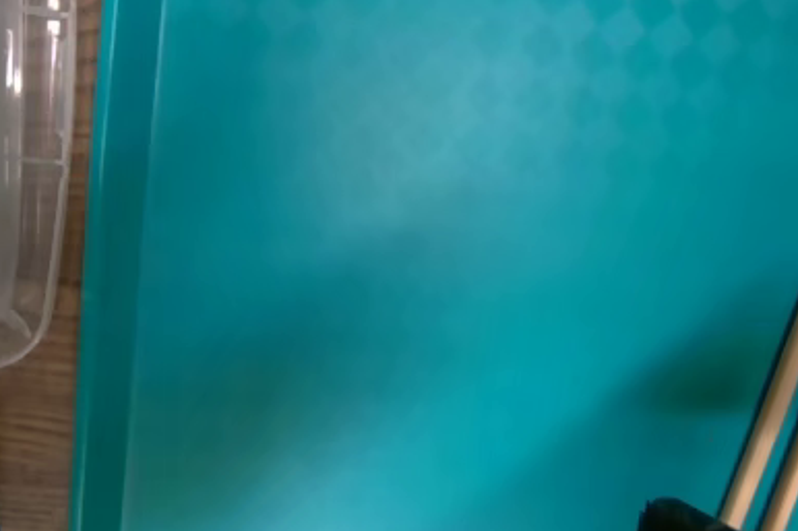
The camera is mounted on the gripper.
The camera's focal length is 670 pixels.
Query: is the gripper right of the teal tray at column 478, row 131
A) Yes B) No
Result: B
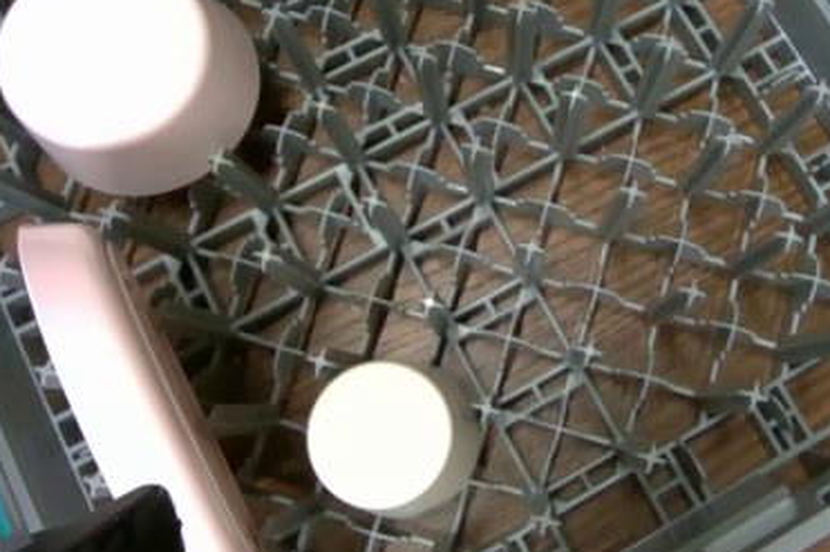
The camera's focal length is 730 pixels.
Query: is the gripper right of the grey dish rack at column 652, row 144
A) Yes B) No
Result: B
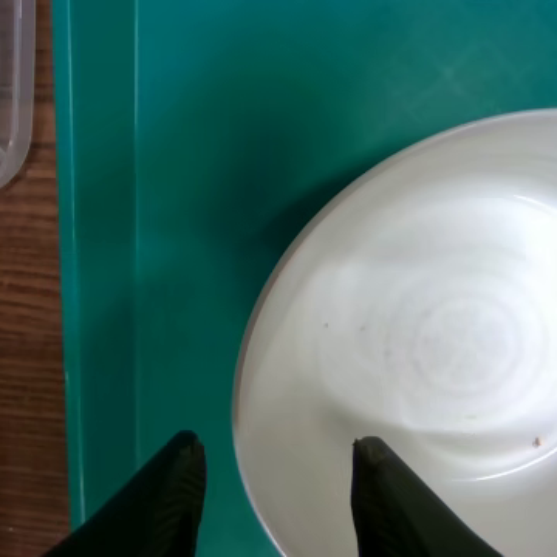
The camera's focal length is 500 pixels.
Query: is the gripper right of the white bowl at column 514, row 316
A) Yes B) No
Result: B
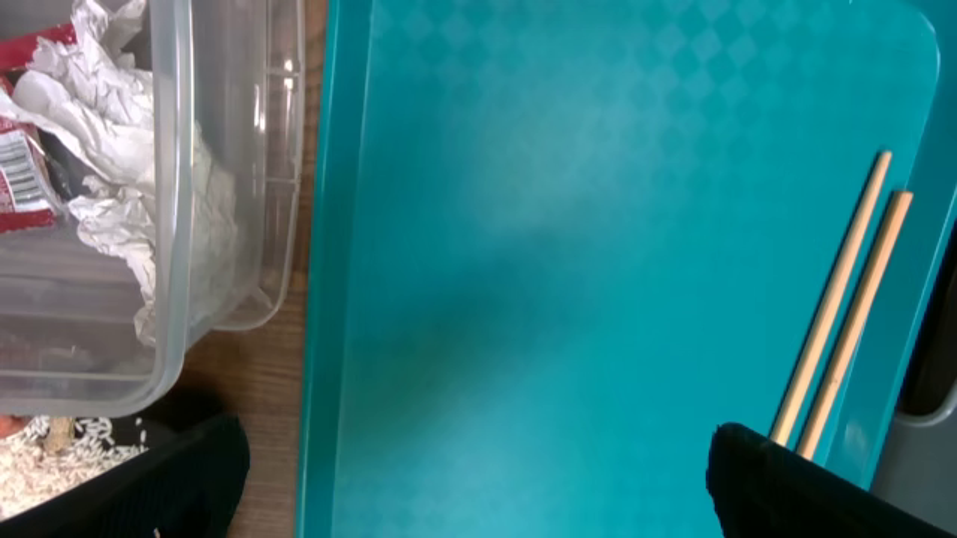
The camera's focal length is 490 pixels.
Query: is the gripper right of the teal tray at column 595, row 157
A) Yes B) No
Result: B
